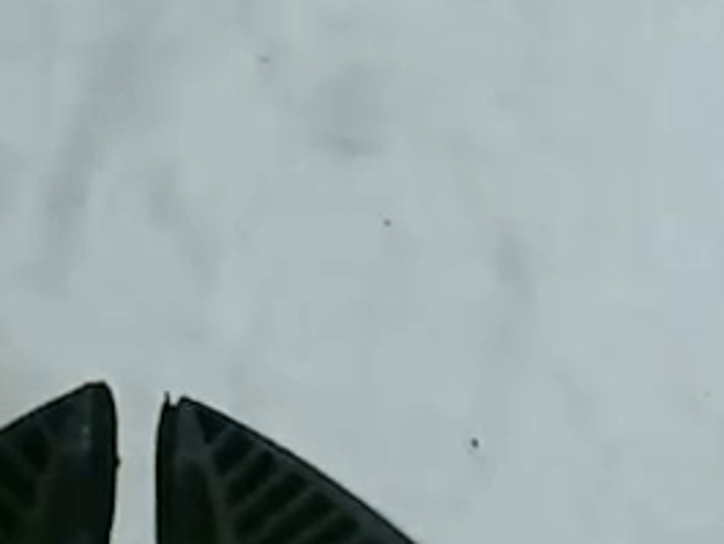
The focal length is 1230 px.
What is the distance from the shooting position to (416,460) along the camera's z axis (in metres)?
0.17

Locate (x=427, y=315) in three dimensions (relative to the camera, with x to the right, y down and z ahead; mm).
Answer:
(9, 6, 180)

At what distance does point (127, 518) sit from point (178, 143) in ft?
0.17

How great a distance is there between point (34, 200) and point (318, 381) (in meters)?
0.05

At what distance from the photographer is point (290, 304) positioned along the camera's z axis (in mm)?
170

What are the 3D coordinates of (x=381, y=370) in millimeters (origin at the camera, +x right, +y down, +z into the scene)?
(3, 14, 175)

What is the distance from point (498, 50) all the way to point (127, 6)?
0.194 feet

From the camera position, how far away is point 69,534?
0.12 metres

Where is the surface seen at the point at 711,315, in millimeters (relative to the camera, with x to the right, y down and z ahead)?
(53, 7, 199)

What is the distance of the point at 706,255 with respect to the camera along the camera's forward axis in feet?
0.65

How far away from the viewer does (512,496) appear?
0.18m

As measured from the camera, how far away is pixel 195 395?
161 mm

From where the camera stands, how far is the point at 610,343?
0.19 metres

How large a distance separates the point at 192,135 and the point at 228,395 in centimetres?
3.6

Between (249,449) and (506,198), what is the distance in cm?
8.0

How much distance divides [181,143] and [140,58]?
15 millimetres

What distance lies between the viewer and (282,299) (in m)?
0.17

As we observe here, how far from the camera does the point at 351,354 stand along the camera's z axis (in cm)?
17.3
